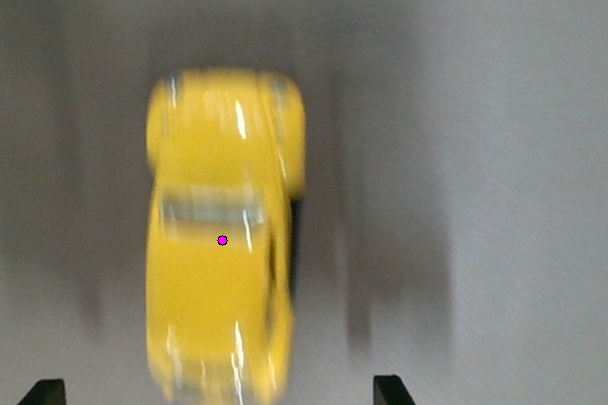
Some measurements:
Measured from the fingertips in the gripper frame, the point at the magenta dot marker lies 0 in right, 2 in up and 1 in back.
